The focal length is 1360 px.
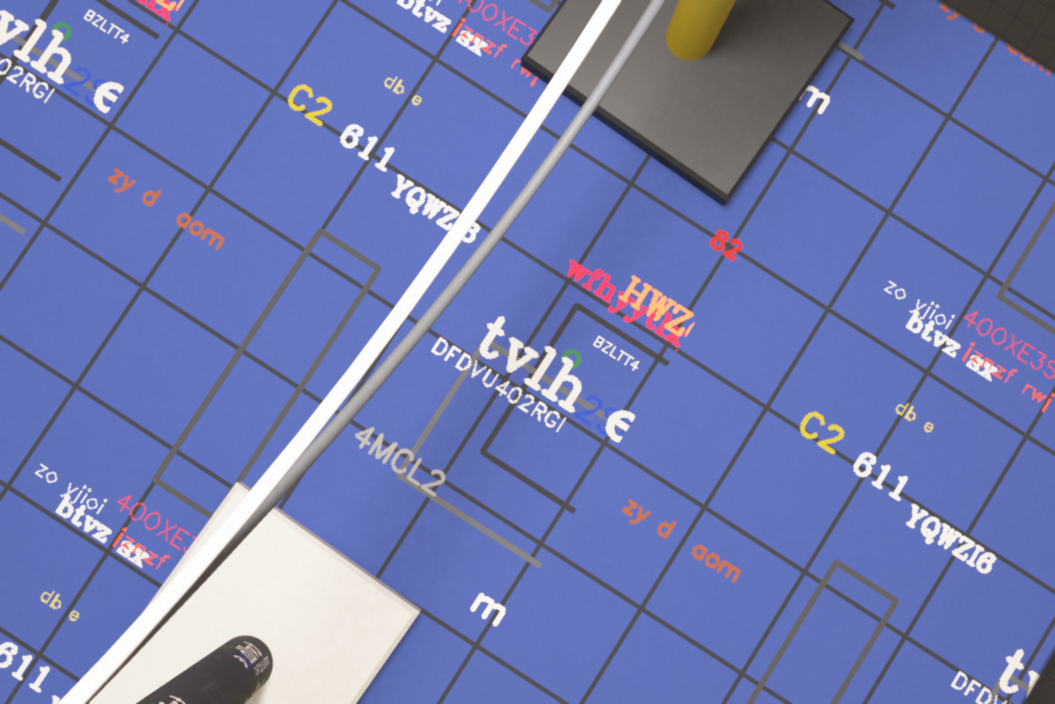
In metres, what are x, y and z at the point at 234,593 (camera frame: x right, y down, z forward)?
(-0.119, 0.098, 0.553)

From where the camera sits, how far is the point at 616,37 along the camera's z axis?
0.576m

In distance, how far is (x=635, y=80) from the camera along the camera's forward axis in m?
0.574

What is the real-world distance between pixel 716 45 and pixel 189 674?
1.085 ft

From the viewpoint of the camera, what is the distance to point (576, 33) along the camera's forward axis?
575mm

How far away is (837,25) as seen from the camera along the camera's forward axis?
579mm

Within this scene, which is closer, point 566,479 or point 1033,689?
point 566,479

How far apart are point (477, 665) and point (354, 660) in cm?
5.2

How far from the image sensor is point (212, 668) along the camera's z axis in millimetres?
467

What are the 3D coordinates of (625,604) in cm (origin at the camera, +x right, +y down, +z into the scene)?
(4.1, 10.6, 57.1)

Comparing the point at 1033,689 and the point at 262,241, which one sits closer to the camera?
the point at 262,241

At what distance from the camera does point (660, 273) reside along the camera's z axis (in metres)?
0.583

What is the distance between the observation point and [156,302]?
0.577 m

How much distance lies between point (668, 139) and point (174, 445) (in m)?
0.245

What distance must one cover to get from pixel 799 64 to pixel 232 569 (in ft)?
1.041

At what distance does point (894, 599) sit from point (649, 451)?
0.121 meters

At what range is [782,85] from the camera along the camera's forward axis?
57.6 centimetres

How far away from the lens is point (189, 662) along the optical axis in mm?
550

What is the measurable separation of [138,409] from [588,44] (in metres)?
0.347

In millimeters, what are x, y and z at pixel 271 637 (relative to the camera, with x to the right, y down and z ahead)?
(-104, 116, 552)
